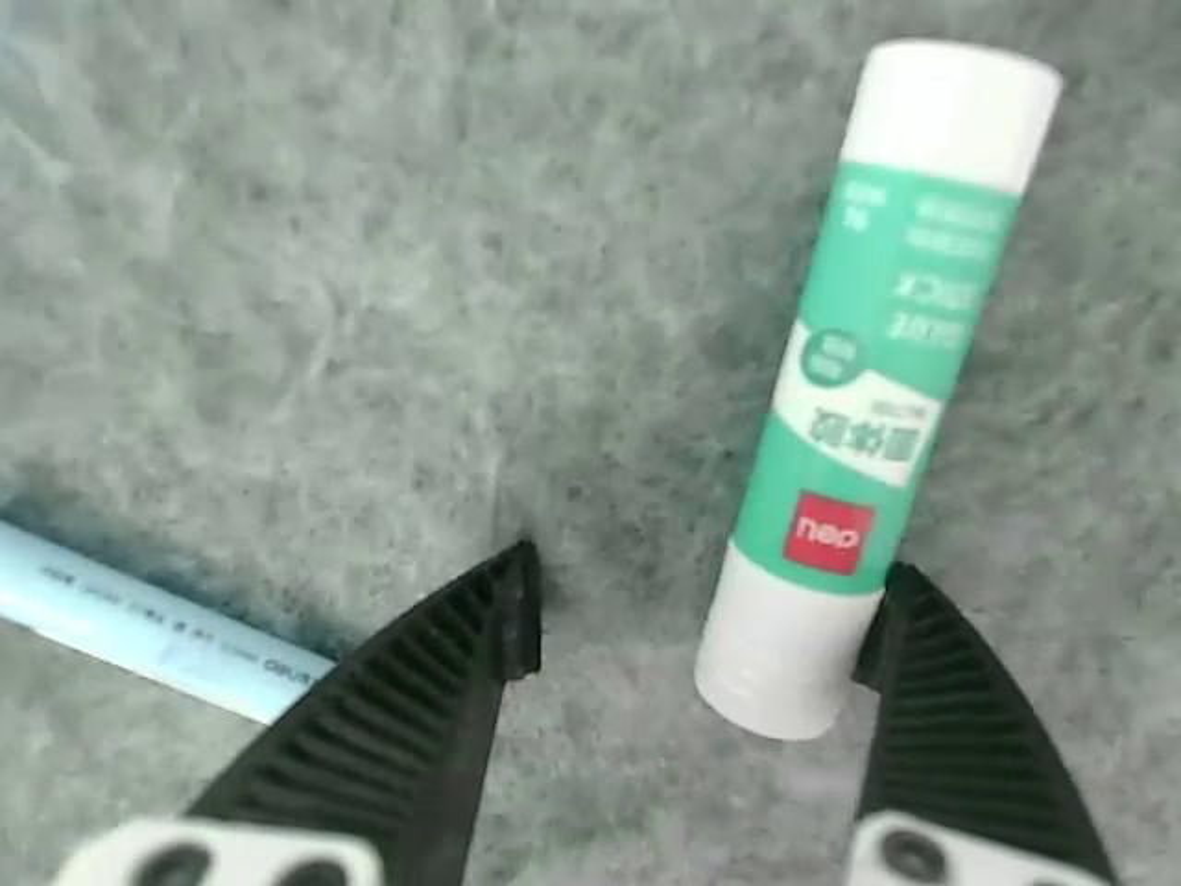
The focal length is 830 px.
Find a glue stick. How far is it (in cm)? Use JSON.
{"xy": [868, 370], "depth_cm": 9.5}
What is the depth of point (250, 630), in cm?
12.0
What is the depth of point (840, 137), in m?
0.104
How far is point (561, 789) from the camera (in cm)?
13.0
